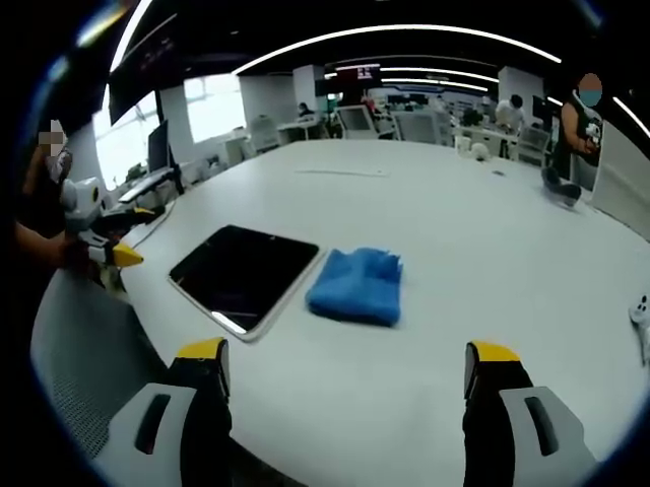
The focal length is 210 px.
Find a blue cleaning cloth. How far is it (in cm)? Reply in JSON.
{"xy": [355, 288], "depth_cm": 20.7}
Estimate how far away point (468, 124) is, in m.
2.258
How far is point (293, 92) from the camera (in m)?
5.434
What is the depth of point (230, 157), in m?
3.869
